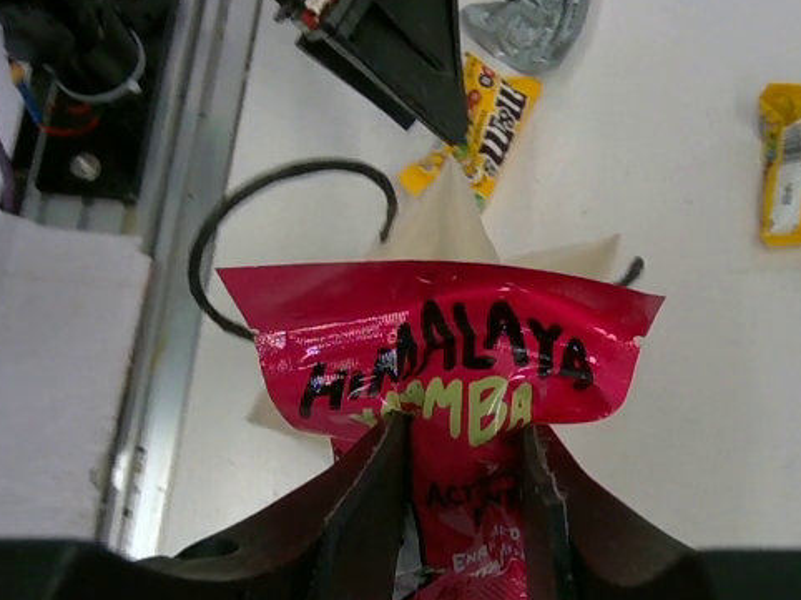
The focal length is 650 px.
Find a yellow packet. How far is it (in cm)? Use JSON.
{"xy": [798, 215], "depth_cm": 47.4}
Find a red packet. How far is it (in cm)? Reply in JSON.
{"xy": [481, 349], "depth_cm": 13.7}
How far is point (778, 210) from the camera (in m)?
0.477
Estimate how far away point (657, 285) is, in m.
0.482
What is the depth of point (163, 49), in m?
0.489
